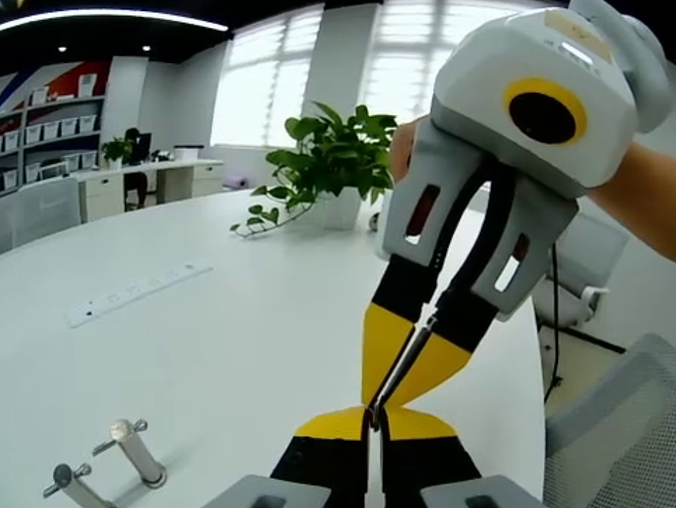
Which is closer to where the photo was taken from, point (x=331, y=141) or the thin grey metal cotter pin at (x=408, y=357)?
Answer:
The thin grey metal cotter pin at (x=408, y=357).
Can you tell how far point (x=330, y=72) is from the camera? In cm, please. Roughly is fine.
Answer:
~255 centimetres.
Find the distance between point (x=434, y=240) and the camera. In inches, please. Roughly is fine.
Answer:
~5 inches.
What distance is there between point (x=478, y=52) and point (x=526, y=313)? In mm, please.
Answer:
~560 millimetres.
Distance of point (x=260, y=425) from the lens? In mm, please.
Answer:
~228 millimetres.
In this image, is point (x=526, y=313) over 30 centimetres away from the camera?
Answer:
Yes.
